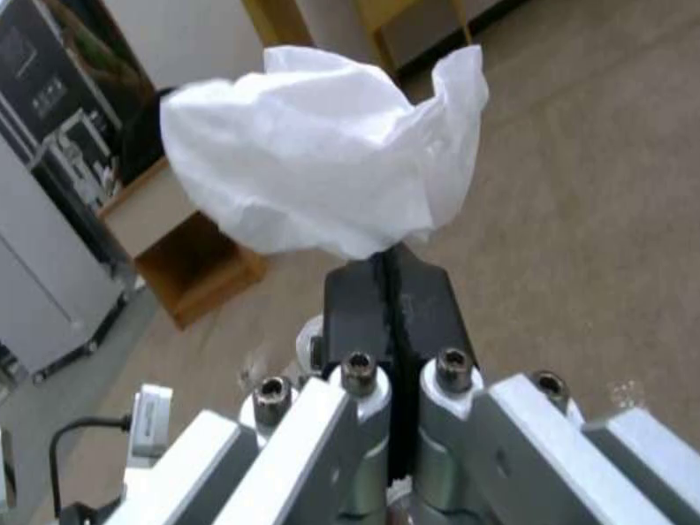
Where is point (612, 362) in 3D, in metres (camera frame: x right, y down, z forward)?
(0.390, 0.112, 0.647)

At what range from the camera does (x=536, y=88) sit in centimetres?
127.6

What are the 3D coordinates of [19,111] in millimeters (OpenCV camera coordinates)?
(-2233, -764, 2824)

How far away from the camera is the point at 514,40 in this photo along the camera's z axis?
1.578 m

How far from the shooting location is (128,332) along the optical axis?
2.012 metres

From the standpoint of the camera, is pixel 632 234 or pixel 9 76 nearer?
pixel 632 234

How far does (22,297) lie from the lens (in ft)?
6.527

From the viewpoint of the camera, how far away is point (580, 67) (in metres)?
1.209

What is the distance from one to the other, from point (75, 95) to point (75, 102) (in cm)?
4.4

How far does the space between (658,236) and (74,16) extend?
2.972 meters

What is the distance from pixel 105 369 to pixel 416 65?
1.724 metres

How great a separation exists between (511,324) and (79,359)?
7.366 feet

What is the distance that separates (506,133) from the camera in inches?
47.95

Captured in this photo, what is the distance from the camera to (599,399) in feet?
2.052

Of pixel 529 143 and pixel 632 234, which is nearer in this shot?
pixel 632 234

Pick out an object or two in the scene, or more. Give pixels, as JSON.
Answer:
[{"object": "crumpled white tissue", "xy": [321, 148]}]

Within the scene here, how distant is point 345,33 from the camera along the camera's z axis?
6.399ft

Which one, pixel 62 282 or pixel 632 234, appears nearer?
pixel 632 234
